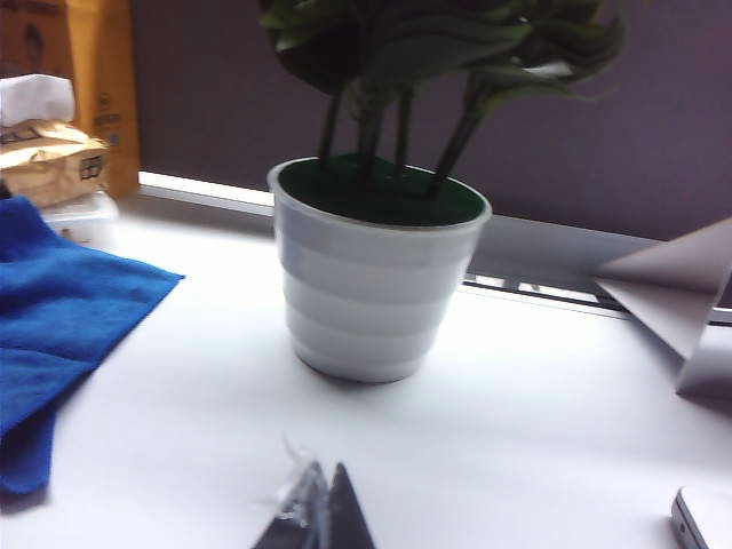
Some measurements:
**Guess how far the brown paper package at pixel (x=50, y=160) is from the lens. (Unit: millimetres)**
About 474 mm.

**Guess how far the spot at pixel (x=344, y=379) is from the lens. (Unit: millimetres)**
About 378 mm.

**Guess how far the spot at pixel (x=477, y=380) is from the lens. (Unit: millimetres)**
About 401 mm.

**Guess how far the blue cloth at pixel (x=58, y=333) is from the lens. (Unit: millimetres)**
About 375 mm.

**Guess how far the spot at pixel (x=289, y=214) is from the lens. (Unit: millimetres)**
About 329 mm.

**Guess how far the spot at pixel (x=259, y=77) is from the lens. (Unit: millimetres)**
About 608 mm.

